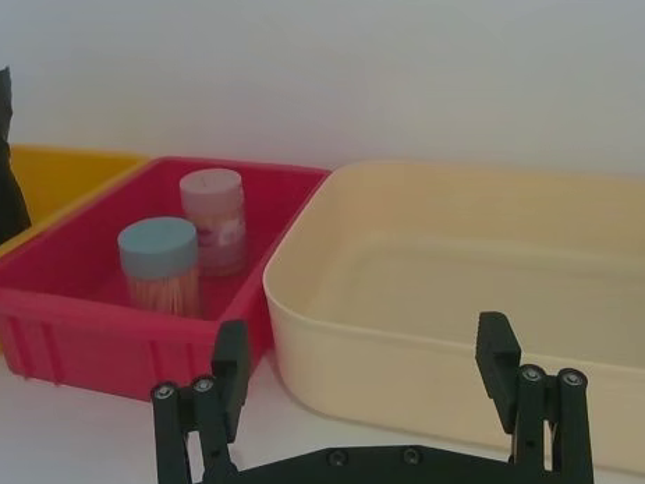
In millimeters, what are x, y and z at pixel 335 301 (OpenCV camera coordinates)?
(10, 46, 434)

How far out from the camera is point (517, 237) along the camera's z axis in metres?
0.483

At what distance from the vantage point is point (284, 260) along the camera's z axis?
36.2cm

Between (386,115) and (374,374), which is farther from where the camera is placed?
(386,115)

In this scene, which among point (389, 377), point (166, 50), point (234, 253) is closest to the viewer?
point (389, 377)

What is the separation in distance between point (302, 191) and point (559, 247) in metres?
0.235

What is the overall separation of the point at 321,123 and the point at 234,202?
0.153 m

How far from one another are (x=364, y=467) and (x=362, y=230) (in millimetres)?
399

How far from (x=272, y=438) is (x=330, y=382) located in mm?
48

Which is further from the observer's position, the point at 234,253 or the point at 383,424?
the point at 234,253

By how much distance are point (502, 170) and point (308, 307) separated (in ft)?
0.673

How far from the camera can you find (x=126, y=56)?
1.854 ft

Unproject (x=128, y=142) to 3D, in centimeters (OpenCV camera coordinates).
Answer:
(-21.7, -11.1, 61.4)

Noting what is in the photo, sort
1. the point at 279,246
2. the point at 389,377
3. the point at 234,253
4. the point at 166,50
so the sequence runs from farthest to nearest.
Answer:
the point at 166,50 > the point at 234,253 > the point at 279,246 > the point at 389,377

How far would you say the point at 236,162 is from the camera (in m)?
0.532

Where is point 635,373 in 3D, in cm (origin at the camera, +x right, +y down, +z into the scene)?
(14.3, 6.0, 24.8)

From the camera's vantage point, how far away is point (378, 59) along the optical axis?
0.482 m

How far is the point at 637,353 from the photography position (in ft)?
1.198

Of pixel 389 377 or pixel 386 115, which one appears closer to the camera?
pixel 389 377

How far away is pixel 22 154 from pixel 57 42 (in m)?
0.125

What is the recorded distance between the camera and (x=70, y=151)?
56.9 cm

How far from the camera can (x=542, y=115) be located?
461mm

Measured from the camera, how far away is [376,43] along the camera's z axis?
1.559 feet
